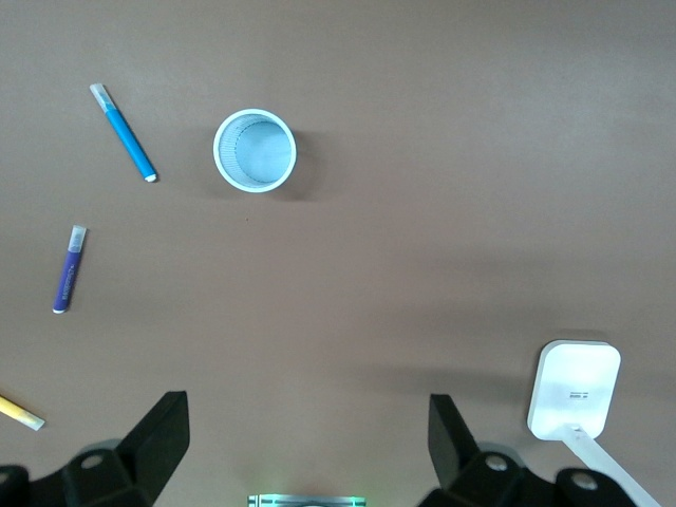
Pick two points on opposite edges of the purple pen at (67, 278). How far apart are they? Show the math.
Physical size: about 13.0 cm
Endpoints: (59, 313), (80, 226)
Apparent size = sqrt((80 - 59)^2 + (313 - 226)^2) = 89 px
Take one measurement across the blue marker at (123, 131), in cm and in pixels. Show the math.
Physical size: about 13.9 cm
Endpoints: (95, 84), (154, 181)
Apparent size = sqrt((154 - 95)^2 + (181 - 84)^2) = 114 px
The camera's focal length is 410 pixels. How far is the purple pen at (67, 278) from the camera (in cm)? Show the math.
Depth = focal length * physical size / apparent size = 410 * 13.0 / 89 = 59.9 cm
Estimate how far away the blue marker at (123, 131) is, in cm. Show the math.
Depth = focal length * physical size / apparent size = 410 * 13.9 / 114 = 50.0 cm
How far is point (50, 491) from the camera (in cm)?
10.1
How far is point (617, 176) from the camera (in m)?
0.57
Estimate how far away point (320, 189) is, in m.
0.56
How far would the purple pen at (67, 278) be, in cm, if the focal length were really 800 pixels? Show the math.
Depth = focal length * physical size / apparent size = 800 * 13.0 / 89 = 116.9 cm
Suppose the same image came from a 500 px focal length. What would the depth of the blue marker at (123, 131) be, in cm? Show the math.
Depth = focal length * physical size / apparent size = 500 * 13.9 / 114 = 61.0 cm
